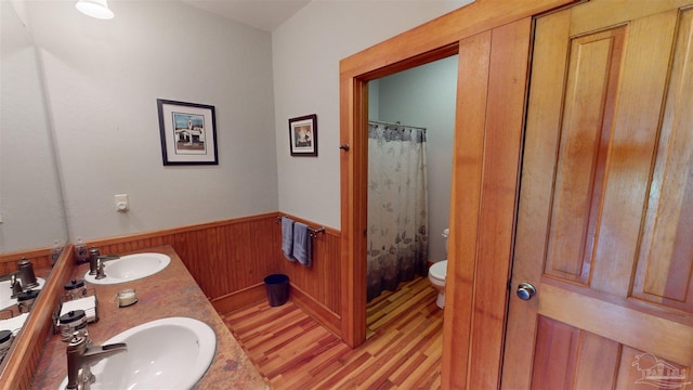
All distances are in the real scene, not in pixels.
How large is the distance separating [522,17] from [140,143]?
92.5 inches

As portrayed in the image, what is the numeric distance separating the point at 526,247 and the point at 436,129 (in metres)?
2.22

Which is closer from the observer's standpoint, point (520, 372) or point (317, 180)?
point (520, 372)

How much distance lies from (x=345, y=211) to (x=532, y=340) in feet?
3.94

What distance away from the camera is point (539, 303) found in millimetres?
1022

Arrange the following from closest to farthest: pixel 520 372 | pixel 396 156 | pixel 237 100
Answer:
pixel 520 372, pixel 237 100, pixel 396 156

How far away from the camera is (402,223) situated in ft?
9.48

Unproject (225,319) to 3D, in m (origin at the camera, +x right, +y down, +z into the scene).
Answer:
(-1.09, 1.12, 2.33)

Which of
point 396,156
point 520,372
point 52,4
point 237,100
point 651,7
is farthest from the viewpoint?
point 396,156

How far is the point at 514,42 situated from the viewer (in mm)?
974

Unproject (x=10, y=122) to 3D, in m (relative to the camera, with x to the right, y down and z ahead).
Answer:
(-1.33, -0.28, 1.02)

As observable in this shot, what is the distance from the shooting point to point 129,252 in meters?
1.88

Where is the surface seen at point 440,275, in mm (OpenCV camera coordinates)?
(829, 714, 2289)

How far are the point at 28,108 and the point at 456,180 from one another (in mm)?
2022

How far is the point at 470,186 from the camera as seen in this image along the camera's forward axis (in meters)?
1.15

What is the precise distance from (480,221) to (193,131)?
214 cm

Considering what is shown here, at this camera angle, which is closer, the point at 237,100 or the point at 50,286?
the point at 50,286

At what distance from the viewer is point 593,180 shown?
2.86 feet

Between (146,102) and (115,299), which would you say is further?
(146,102)

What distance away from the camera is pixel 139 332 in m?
1.02

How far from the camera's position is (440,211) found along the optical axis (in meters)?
3.11

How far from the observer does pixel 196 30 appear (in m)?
2.03

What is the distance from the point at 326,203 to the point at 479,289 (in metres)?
1.23
